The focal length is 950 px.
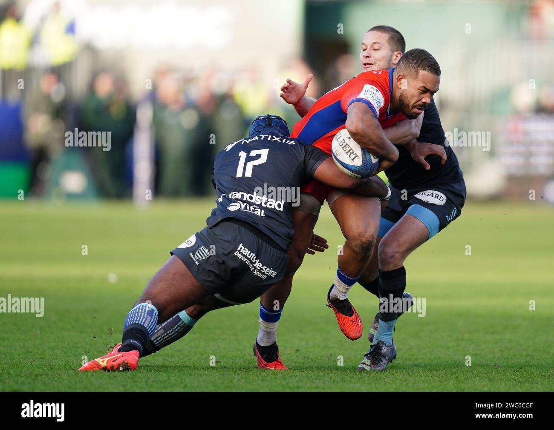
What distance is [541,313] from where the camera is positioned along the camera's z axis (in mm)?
9750

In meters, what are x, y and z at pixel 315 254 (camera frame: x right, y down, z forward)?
(0.66, 0.68, 16.09)

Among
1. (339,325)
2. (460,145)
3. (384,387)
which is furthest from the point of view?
(460,145)

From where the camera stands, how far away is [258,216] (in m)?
6.11

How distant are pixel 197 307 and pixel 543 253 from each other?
10398 millimetres

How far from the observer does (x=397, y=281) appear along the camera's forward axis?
22.9ft

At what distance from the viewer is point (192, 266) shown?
5.99 m

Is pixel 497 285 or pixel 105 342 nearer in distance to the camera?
pixel 105 342

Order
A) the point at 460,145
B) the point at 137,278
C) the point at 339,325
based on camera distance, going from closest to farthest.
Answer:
the point at 339,325 → the point at 137,278 → the point at 460,145

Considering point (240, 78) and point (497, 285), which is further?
point (240, 78)

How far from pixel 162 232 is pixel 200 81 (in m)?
10.1

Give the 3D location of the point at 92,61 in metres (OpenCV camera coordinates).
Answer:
(-5.22, -4.33, 26.73)

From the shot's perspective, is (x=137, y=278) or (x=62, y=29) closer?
(x=137, y=278)

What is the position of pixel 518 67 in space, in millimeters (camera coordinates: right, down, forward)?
(6815, -4168, 26719)

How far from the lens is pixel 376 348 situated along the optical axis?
22.2ft

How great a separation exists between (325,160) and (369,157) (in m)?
0.32

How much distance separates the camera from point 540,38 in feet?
89.3

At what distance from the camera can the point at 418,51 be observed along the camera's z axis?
21.1 feet

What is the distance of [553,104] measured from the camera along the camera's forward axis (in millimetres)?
24781

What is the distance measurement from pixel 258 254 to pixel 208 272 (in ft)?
1.12

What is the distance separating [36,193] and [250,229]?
20.1 meters

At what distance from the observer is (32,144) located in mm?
24922

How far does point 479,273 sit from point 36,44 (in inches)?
647
